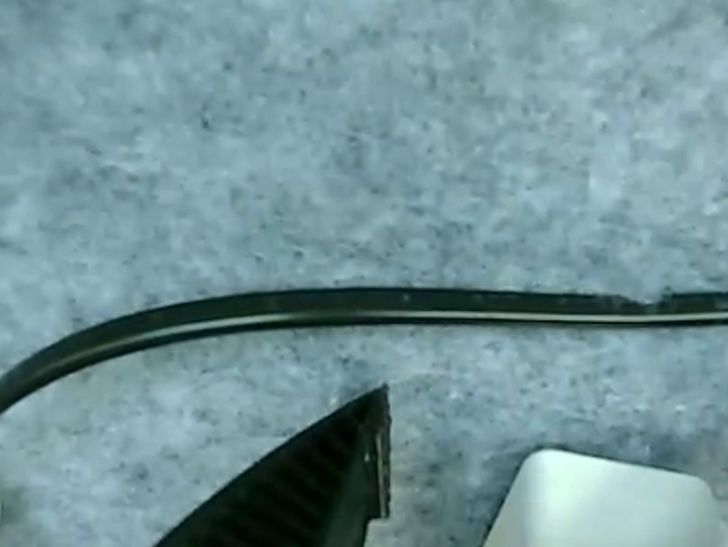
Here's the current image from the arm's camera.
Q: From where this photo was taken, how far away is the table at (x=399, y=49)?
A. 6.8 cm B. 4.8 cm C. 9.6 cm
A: C
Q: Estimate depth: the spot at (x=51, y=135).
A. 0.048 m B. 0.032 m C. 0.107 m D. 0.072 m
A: C
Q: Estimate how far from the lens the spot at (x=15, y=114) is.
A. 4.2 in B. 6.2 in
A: A
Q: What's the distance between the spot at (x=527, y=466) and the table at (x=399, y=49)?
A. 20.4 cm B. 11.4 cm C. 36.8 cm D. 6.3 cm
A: D
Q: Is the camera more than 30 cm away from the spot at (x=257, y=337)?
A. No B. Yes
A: A
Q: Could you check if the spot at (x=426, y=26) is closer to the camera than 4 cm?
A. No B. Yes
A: A
